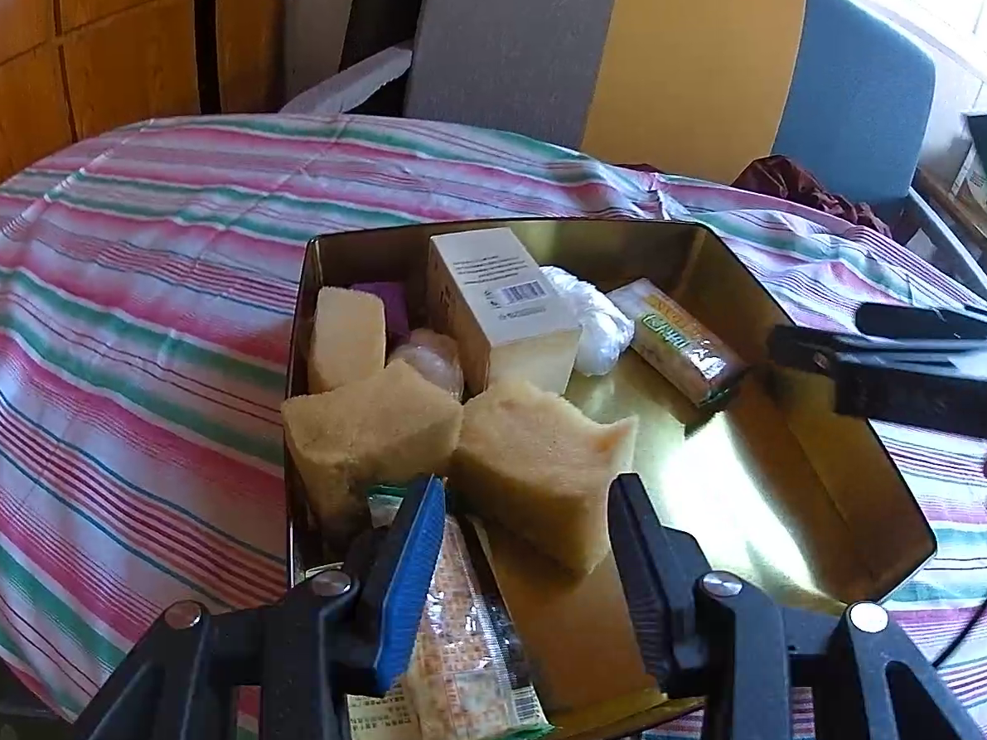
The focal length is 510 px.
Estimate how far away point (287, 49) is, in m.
1.15
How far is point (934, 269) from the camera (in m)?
0.52
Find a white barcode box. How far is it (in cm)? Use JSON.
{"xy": [487, 293], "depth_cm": 25.8}
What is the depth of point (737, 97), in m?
0.85
